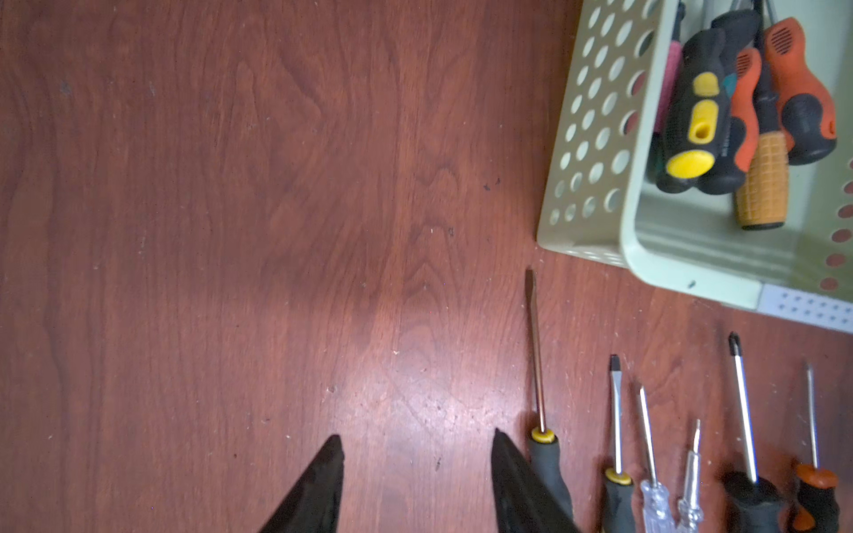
Input: depth of the screwdriver @ (543, 443)
(Unit: cm) No need to be exact. Leave out the unit.
Output: 19
Input: Is the pale green perforated bin @ (721, 254) inside 16cm of the manipulator's finger tips?
Output: no
Input: Which way to the screwdriver @ (543, 443) from the tool tip, left or right?
Output: right
